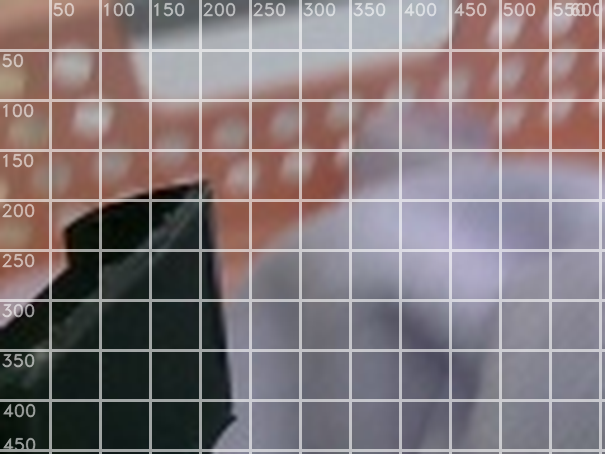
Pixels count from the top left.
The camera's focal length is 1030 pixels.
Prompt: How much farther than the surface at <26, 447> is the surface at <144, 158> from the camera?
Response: That's about 199 mm.

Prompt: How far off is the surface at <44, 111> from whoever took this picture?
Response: I'd say 257 mm.

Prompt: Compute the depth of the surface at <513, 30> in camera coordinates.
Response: Its depth is about 266 mm.

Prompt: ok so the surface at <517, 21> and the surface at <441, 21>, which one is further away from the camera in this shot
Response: Looks like the surface at <441, 21>.

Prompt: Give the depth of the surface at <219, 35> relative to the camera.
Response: I'd estimate 359 mm.

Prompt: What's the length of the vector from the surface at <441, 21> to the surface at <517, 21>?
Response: About 82 mm.

